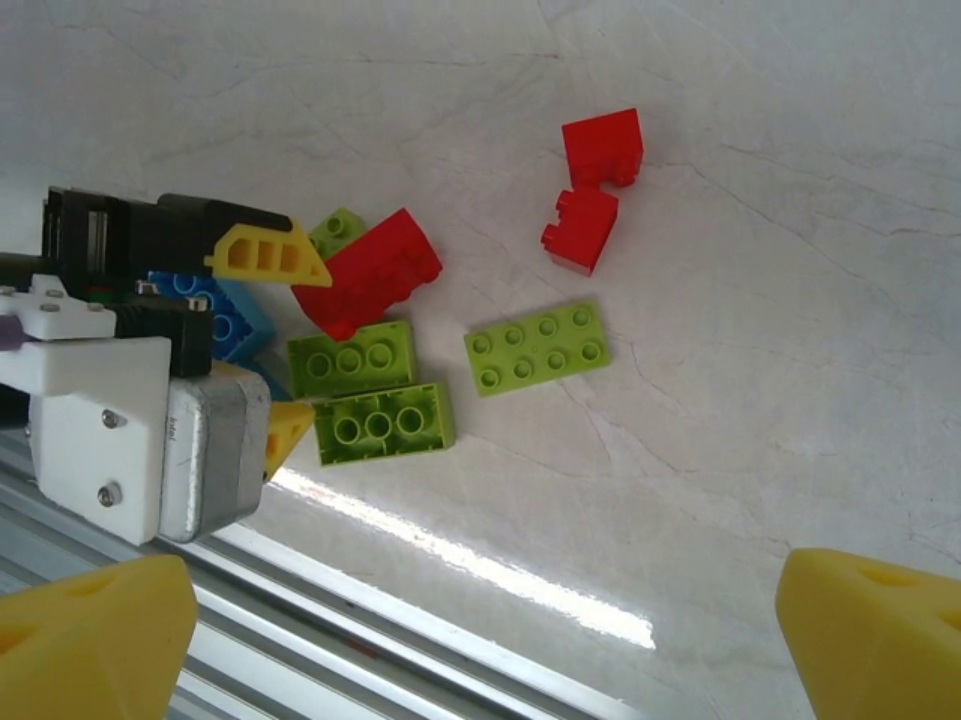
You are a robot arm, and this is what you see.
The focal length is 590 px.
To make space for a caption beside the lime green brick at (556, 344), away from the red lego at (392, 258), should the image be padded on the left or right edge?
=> right
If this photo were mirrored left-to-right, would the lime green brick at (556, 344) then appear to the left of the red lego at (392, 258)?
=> yes
